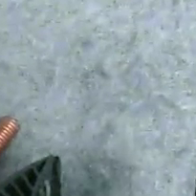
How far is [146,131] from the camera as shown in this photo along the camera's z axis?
17.8 centimetres

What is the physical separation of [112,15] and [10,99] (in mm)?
64

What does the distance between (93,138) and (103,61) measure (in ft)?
0.12

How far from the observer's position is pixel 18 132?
18.2 cm

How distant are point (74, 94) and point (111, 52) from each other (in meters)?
0.03

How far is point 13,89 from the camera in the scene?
192mm

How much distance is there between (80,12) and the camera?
210 mm

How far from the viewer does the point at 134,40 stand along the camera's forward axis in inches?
7.86

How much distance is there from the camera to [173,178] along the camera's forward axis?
167 millimetres

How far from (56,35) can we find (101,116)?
0.05 metres

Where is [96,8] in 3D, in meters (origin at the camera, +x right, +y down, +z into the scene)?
(-0.001, -0.044, 0.211)

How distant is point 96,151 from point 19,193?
0.07 metres

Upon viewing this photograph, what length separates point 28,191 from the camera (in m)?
0.11

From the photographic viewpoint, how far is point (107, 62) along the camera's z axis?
195mm

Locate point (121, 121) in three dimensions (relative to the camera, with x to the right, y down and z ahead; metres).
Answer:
(0.010, 0.010, 0.181)

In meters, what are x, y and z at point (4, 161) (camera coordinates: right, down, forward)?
(-0.038, 0.026, 0.176)

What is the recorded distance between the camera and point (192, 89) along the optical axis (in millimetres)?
186
